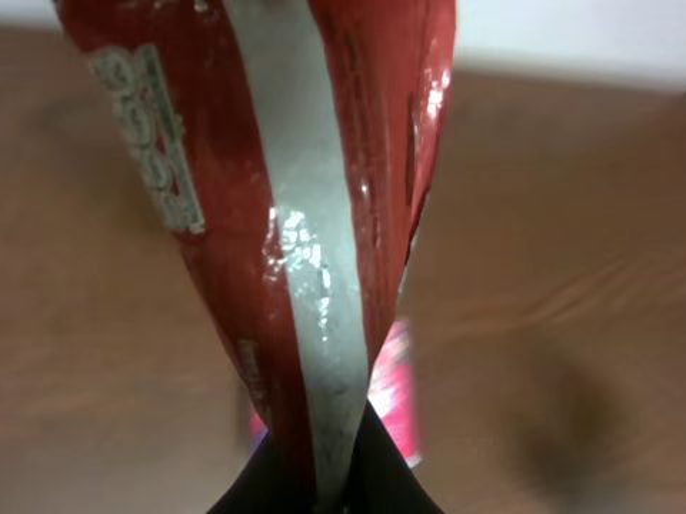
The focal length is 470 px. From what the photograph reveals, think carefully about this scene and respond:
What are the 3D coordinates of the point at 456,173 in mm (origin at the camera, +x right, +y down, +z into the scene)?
(132, -98, 550)

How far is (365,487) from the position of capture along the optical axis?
62mm

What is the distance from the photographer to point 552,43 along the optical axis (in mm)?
616

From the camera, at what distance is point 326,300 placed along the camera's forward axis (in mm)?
68

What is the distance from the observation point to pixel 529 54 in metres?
0.631

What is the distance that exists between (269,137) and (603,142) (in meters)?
0.736

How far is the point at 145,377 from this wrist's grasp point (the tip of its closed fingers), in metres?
0.316

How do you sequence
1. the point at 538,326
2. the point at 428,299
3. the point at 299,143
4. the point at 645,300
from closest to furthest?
the point at 299,143 → the point at 428,299 → the point at 538,326 → the point at 645,300

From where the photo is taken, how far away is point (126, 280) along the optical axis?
37.7 centimetres

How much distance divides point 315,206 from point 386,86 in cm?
2.1

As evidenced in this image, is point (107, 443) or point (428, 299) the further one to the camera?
point (428, 299)

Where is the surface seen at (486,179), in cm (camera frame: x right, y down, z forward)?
(17.2, -9.4, 56.6)

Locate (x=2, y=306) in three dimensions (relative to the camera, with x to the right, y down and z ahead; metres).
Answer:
(-0.258, 0.037, 0.337)

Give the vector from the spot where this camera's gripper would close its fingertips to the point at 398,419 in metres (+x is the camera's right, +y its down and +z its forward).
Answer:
(0.050, 0.098, 0.285)

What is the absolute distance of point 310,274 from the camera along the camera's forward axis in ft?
0.219

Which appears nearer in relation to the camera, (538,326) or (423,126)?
(423,126)

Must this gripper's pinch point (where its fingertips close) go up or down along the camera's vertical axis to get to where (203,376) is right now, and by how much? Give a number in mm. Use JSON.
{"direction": "down", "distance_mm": 66}

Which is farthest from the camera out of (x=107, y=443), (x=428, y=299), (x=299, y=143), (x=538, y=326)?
(x=538, y=326)

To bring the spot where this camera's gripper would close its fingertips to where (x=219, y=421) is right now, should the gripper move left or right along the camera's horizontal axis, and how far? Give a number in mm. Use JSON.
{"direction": "left", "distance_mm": 97}

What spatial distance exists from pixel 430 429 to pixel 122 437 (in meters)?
0.277

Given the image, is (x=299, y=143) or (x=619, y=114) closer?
(x=299, y=143)

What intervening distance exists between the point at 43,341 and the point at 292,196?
36.3cm

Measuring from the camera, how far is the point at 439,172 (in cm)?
54.0

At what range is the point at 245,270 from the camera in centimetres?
6.6

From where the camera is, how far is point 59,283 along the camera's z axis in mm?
356

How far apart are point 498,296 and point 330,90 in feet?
1.639

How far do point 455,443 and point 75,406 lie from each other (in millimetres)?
341
